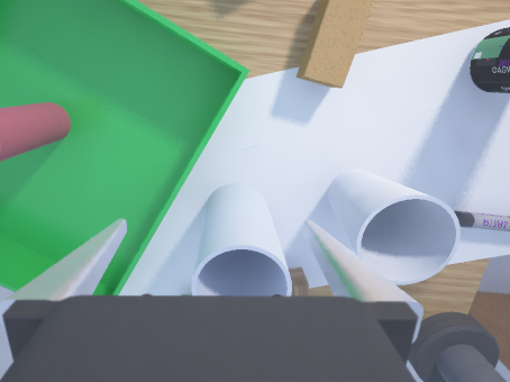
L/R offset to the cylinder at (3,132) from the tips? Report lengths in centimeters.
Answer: Approximately 13.9 centimeters to the left.
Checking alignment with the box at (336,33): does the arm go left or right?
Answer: Hmm, right.
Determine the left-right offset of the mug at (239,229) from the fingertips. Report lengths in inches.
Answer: My estimate is 0.6 inches to the right.
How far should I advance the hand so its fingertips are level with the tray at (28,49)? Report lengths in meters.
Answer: Looks like 0.140 meters.
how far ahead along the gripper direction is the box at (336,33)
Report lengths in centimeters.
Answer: Estimated 11.1 centimeters.
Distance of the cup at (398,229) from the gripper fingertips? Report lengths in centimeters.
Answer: Roughly 18.7 centimeters.
